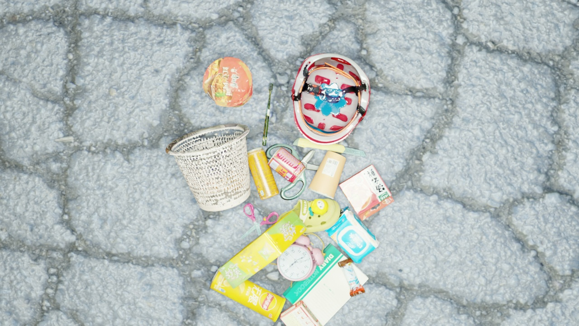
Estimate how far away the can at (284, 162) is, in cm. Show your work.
Edge pixels: (273, 154), (299, 176)
Real span: about 9.8 cm
Apparent span = sqrt((299 - 273)^2 + (176 - 154)^2) = 34 px
Focal length: about 420 px
Depth = focal length * real span / apparent span = 420 * 9.8 / 34 = 121.1 cm
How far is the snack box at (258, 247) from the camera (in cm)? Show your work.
Edge pixels: (227, 280), (300, 218)
Real span: about 25.6 cm
Apparent span = sqrt((300 - 227)^2 + (280 - 218)^2) = 96 px
Depth = focal length * real span / apparent span = 420 * 25.6 / 96 = 112.0 cm
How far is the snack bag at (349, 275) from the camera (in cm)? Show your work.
Edge pixels: (344, 259), (358, 294)
Real span: about 10.6 cm
Apparent span = sqrt((358 - 344)^2 + (294 - 259)^2) = 38 px
Depth = focal length * real span / apparent span = 420 * 10.6 / 38 = 117.2 cm
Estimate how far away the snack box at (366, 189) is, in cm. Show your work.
Edge pixels: (355, 173), (378, 210)
Real span: about 12.4 cm
Apparent span = sqrt((378 - 355)^2 + (210 - 173)^2) = 44 px
Depth = focal length * real span / apparent span = 420 * 12.4 / 44 = 118.4 cm
